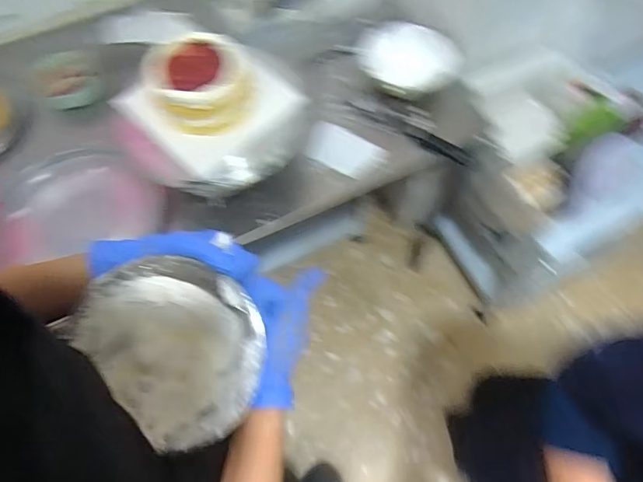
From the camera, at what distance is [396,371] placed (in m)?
1.38

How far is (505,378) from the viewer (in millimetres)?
1275

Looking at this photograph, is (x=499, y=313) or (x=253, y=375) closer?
(x=253, y=375)

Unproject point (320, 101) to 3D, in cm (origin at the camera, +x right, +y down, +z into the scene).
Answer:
(-0.1, -28.0, 90.5)

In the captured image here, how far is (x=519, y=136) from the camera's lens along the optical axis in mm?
945

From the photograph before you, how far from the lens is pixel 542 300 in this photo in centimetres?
136.2

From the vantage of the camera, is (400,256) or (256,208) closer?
(256,208)

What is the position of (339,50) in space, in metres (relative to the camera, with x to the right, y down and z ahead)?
(0.038, -0.406, 0.957)

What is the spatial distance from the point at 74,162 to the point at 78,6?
1.359 ft

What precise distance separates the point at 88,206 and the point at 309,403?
2.775 feet

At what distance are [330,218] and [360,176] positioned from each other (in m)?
0.73

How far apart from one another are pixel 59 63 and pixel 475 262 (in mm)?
1189

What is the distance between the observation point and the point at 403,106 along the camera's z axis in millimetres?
880

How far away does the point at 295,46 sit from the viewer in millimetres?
996

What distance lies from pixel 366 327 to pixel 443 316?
257 millimetres

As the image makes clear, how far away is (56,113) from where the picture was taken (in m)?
0.89

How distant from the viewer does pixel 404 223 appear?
1492 mm

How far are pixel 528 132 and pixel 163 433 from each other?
88.3 cm

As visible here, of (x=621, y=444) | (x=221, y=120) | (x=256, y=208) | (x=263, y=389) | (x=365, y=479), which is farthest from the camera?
(x=365, y=479)

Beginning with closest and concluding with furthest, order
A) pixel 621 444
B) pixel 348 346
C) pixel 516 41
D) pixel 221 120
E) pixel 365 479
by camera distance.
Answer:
pixel 621 444
pixel 221 120
pixel 516 41
pixel 365 479
pixel 348 346

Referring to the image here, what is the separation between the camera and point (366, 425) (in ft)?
4.37

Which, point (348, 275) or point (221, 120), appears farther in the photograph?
point (348, 275)

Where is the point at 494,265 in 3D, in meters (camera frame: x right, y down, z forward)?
(0.506, 0.072, 1.319)
